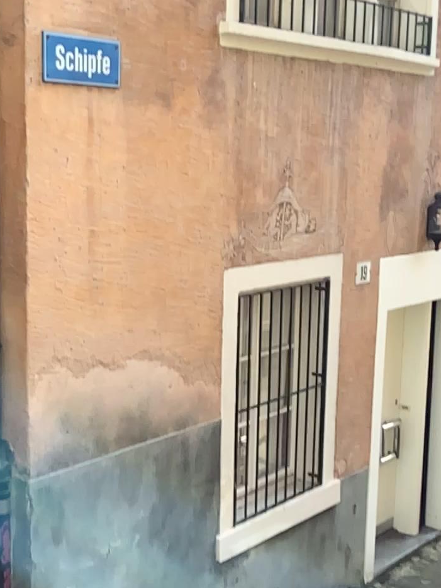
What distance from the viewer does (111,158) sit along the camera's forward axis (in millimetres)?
4793

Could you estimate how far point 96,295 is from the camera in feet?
15.8

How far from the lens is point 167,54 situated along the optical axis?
501cm

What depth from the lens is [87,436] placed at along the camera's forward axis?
16.0 ft

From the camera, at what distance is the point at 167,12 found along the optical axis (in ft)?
16.4

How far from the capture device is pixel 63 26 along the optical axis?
4.55 meters
